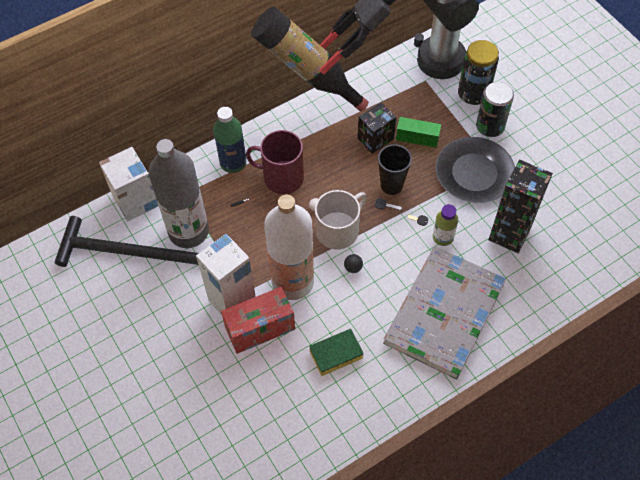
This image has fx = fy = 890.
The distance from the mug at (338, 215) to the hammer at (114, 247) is 0.5 metres.
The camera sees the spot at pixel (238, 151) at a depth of 1.9 metres.
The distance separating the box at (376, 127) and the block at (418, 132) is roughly 0.1 metres.
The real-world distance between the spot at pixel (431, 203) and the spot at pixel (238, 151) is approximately 0.4 metres.
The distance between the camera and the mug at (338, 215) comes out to 1.9 metres.
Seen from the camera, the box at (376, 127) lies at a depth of 1.9 metres.
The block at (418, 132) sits 2.0 metres from the camera.
